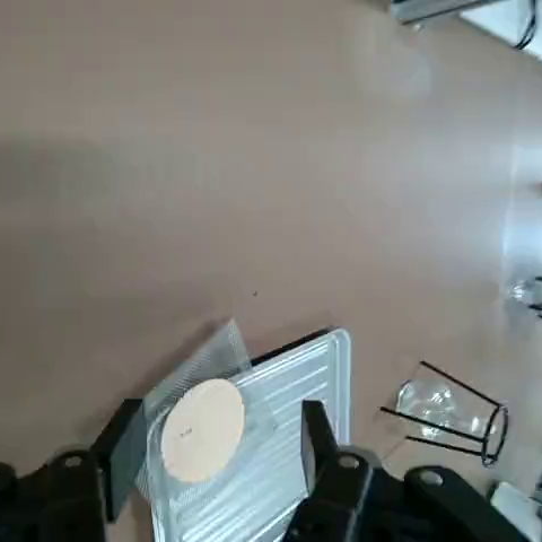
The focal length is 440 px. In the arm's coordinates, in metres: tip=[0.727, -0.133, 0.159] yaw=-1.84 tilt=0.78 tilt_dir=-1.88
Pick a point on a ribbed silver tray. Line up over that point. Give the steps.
Ribbed silver tray: at (252, 508)
Spot straight below the gripper: (57, 331)
Gap right in the image ≈ 0.169 m
Gap up in the image ≈ -0.212 m
Image right, in the arm's axes = (cos(yaw), sin(yaw)) = (cos(-1.84), sin(-1.84)) = (-0.266, -0.964)
Image up, in the arm's axes = (-sin(yaw), cos(yaw)) = (0.964, -0.266)
Move = gap right · image right + gap up · image up = 0.169 · (-0.266, -0.964) + (-0.212) · (0.964, -0.266) = (-0.249, -0.107) m
New position = tip + move = (0.727, -0.133) + (-0.249, -0.107) = (0.478, -0.240) m
Distance to move = √((-0.249)² + (-0.107)²) = 0.271 m
Already lined up (within 0.02 m)? 0.271 ≥ 0.02, so no
